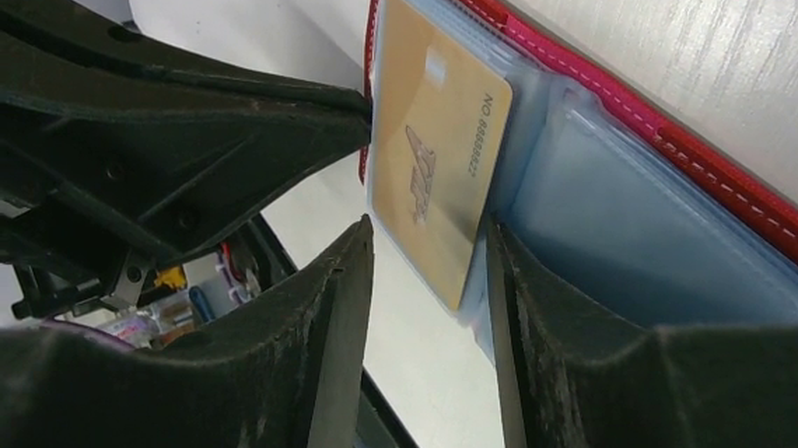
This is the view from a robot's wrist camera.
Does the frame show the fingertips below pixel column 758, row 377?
No.

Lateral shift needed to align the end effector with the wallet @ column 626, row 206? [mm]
Right: 40 mm.

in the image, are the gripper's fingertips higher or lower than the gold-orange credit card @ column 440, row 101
Lower.

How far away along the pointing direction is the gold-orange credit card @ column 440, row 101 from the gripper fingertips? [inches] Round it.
1 in.

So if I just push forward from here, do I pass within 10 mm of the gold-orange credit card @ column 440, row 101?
No.

